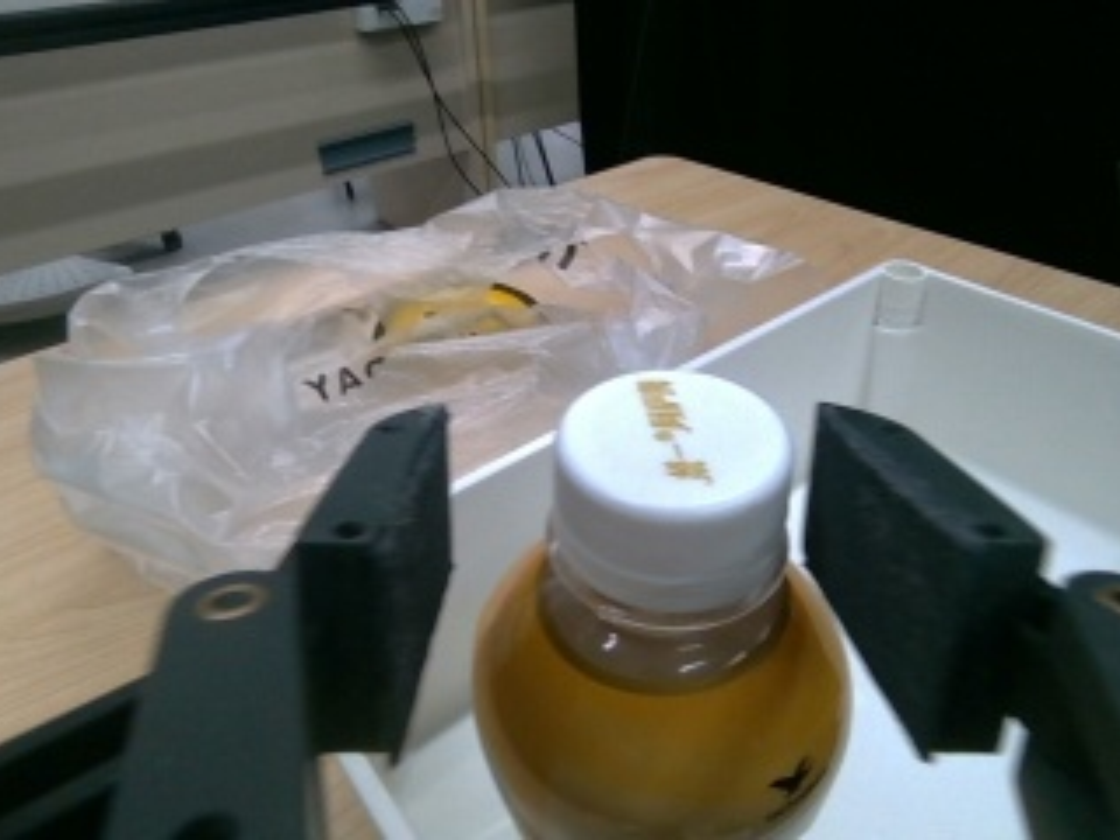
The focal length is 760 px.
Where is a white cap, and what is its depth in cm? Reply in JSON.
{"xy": [670, 446], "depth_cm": 7.8}
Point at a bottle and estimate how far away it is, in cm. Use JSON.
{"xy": [659, 666], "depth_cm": 8.1}
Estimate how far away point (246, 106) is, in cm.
136.1
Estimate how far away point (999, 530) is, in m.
0.07
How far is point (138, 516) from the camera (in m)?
0.21
